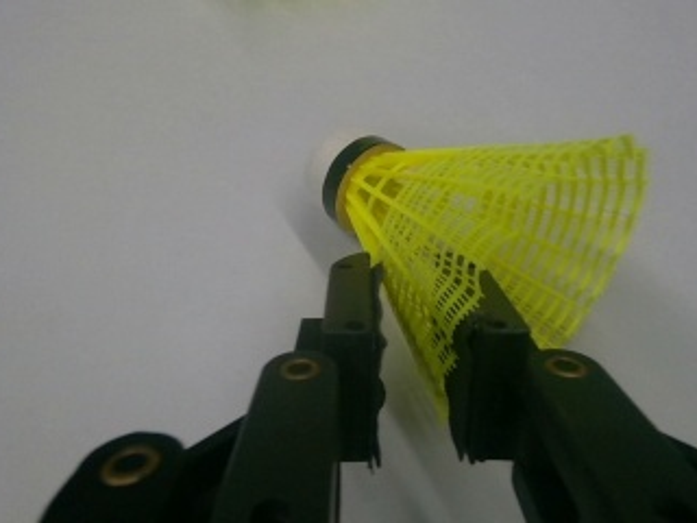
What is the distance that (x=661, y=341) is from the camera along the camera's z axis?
119 millimetres

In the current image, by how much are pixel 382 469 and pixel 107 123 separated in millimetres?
150

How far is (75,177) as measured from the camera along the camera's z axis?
0.16 metres

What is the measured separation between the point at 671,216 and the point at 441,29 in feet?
0.35

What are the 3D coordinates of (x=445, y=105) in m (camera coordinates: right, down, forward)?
(0.034, -0.054, 0.163)

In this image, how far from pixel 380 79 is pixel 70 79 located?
0.12 m

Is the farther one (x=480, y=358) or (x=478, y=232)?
(x=478, y=232)

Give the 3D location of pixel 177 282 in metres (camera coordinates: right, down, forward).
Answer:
(-0.050, 0.006, 0.140)

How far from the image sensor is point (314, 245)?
14.2 cm

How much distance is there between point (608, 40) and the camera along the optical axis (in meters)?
0.17

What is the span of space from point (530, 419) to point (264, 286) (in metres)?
0.09

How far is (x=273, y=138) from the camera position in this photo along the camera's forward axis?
6.41 inches

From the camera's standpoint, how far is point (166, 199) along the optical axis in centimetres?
15.5

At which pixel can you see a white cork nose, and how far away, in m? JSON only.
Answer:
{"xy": [334, 164], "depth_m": 0.112}

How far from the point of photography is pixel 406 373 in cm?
12.2

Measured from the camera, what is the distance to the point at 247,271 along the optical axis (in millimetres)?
140

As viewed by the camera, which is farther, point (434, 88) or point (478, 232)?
point (434, 88)

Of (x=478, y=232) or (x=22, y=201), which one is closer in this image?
(x=478, y=232)
